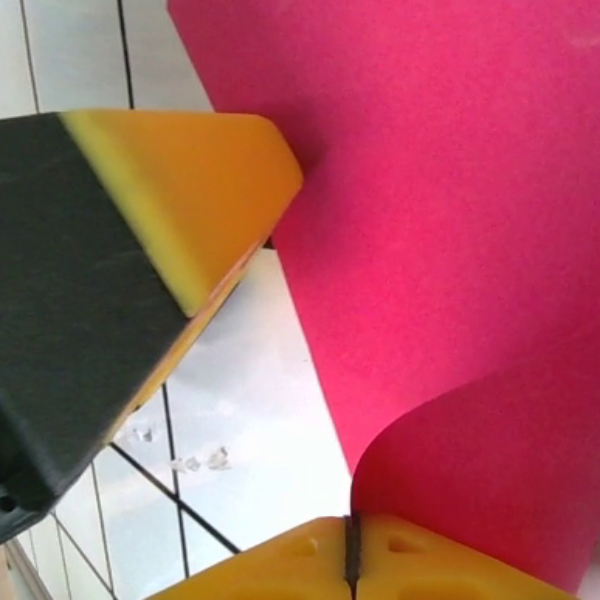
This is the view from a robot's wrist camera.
Gripper needs to face the sheet at (512, 179). What's the shift across and up/down? [millimetres] Answer: right 23 millimeters and up 51 millimeters
Still short of the sheet at (512, 179) after the jaws advance 40 millimeters straight ahead? Answer: nope
